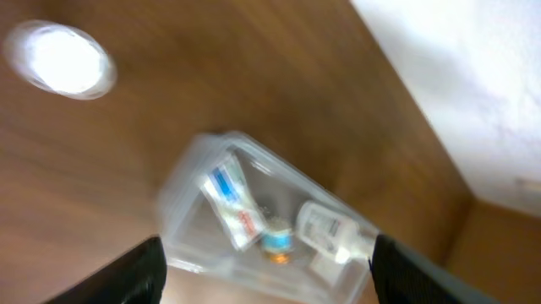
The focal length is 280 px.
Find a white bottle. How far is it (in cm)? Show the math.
Pixel: (327, 229)
Edge pixels: (322, 254), (346, 215)
Size in the image = √((346 − 322)² + (254 − 215)²) = 46 px
Real size ≈ 6.7 cm
Distance = focal length × real size / size in the image = 280 × 6.7 / 46 = 40.8 cm
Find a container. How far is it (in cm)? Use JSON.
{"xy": [313, 279], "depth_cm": 47.2}
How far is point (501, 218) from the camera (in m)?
0.805
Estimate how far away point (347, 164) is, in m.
0.494
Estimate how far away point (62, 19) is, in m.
0.248
